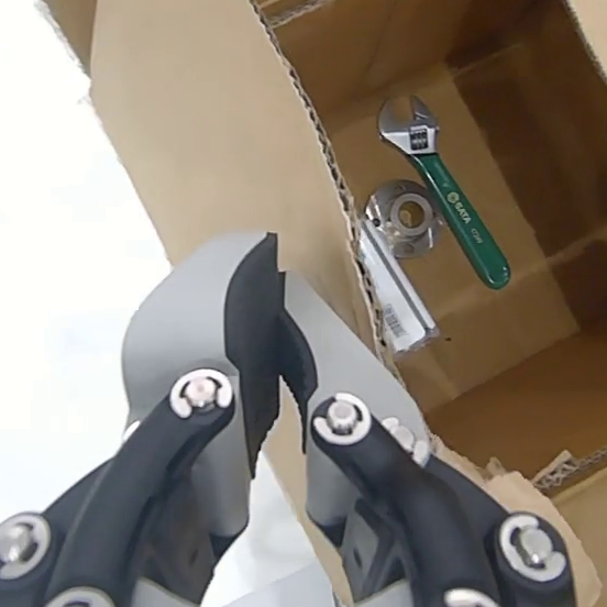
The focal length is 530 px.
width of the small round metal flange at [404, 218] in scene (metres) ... 0.04
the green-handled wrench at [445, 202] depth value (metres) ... 0.37
